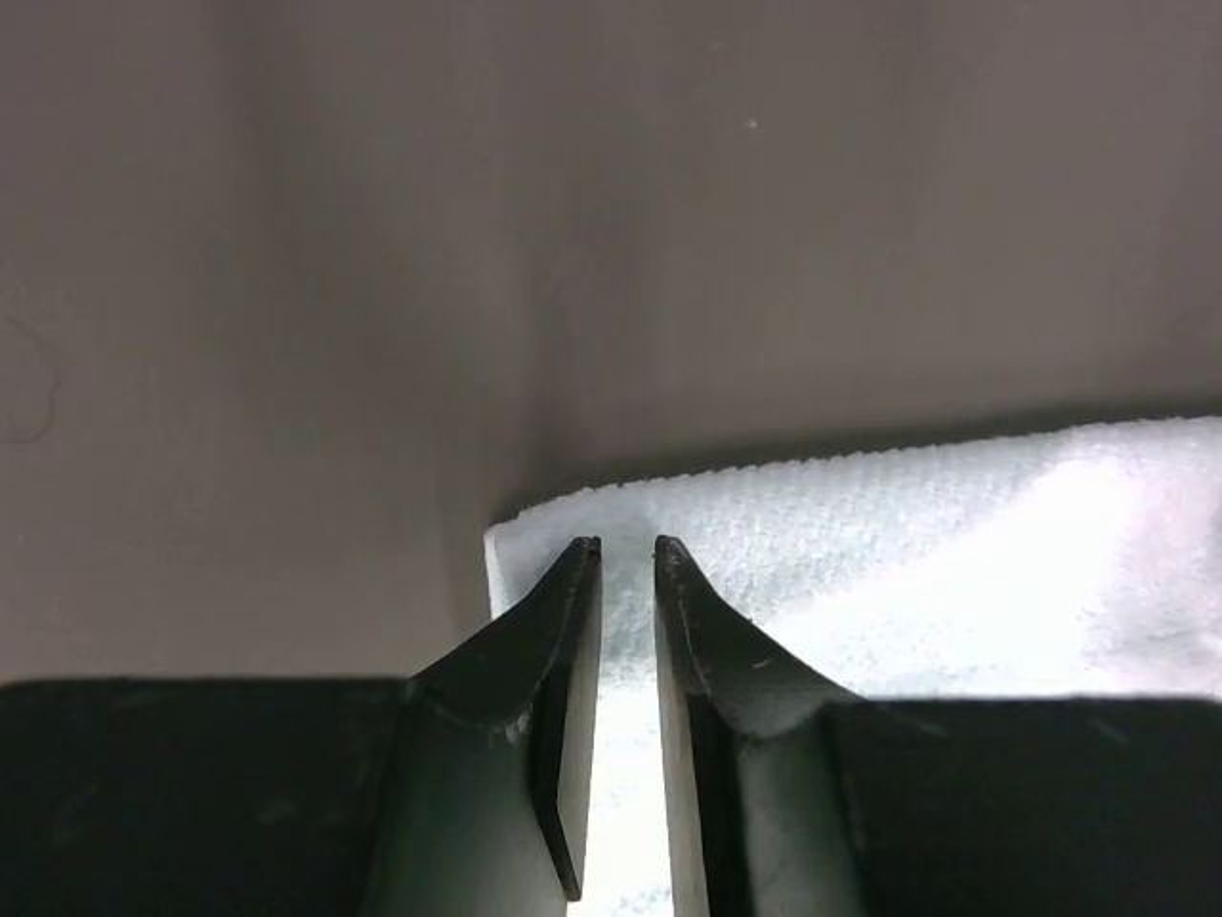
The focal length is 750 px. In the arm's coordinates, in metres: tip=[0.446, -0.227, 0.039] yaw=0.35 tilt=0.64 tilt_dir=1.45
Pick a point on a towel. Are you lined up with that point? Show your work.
Towel: pixel (1045, 564)
Spot straight below the gripper: (610, 535)
Error right in the picture ≈ 0.117 m
Error up in the picture ≈ -0.024 m
Picture right, in the arm's axes = (cos(yaw), sin(yaw)) = (cos(0.35), sin(0.35)) = (0.939, 0.343)
Picture up, in the arm's axes = (-sin(yaw), cos(yaw)) = (-0.343, 0.939)
Move = error right * picture right + error up * picture up = 0.117 * (0.939, 0.343) + (-0.024) * (-0.343, 0.939) = (0.118, 0.018) m
Target = tip + move = (0.446, -0.227) + (0.118, 0.018) = (0.564, -0.209) m
Length of the move = sqrt(0.118^2 + 0.018^2) = 0.119 m
Lined up (within 0.02 m)? 0.119 >= 0.02, so no
